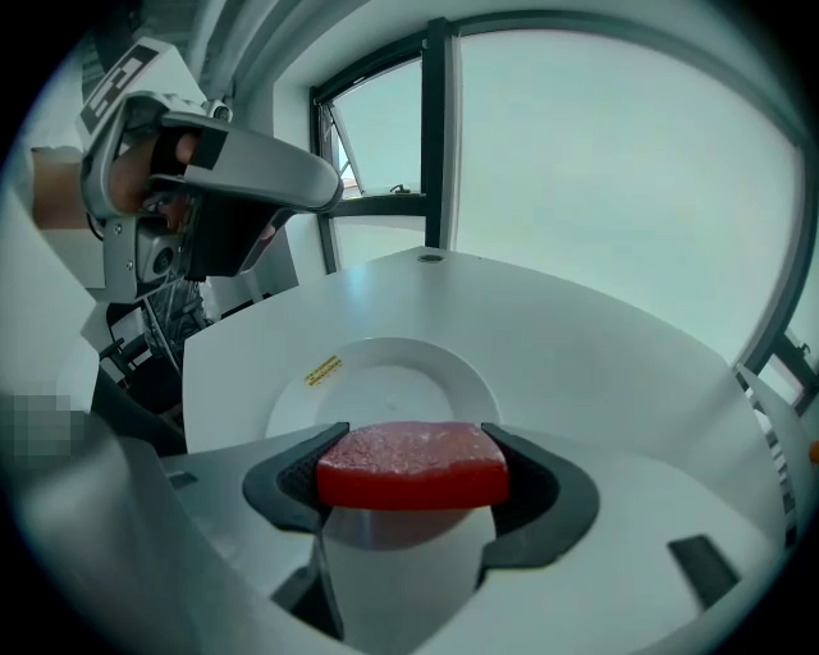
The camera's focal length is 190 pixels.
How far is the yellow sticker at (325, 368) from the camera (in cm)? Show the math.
Real span ≈ 3.2 cm
Edge pixels: (308, 383), (338, 359)
Span in the image = √((338 - 308)² + (383 - 359)²) = 38 px
Depth = focal length × real span / span in the image = 190 × 3.2 / 38 = 16.0 cm
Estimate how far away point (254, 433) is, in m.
0.10
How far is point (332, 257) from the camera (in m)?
1.34
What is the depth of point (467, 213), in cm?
74.7
